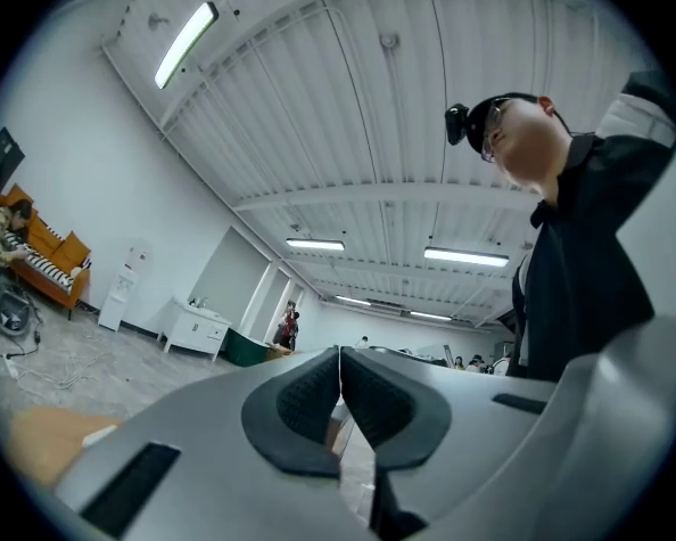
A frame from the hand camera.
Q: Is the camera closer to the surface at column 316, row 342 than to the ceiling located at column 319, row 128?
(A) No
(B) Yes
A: A
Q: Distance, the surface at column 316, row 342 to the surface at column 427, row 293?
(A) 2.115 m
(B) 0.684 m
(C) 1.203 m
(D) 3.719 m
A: D
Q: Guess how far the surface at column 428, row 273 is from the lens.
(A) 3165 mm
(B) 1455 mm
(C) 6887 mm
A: A
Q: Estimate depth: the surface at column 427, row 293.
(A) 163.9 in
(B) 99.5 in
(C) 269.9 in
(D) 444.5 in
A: A
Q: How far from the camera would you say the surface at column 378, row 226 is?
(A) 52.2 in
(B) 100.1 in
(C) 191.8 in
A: B
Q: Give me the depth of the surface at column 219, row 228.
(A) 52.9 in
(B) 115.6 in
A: B
